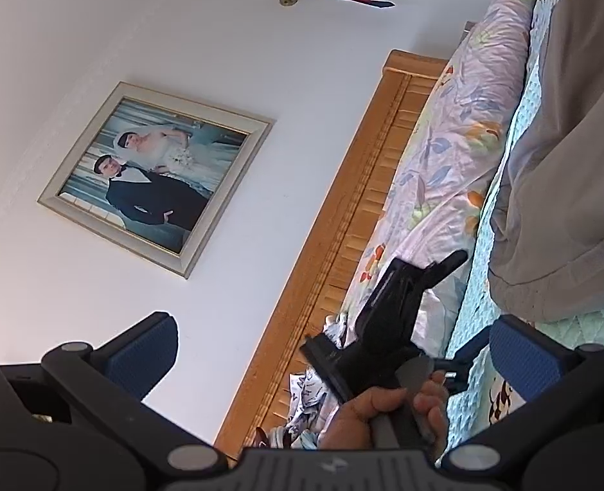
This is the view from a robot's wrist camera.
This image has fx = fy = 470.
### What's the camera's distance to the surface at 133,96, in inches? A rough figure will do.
85 in

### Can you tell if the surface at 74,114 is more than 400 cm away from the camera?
no

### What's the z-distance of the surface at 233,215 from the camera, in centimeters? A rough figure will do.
185 cm

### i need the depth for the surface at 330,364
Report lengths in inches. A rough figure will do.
16 in

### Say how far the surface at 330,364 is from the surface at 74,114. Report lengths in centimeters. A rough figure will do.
224 cm

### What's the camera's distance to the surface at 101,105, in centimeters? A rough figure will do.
217 cm

